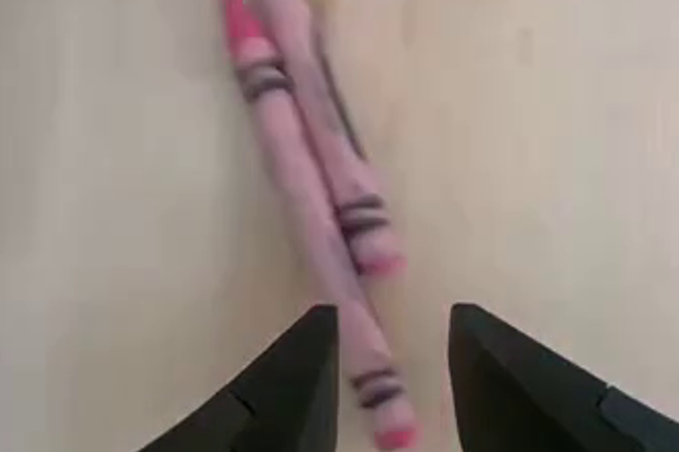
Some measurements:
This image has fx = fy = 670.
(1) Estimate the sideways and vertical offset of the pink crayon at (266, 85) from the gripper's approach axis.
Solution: Left 0.9 in, up 1.4 in.
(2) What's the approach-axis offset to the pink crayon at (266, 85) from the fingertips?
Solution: About 1.2 in.
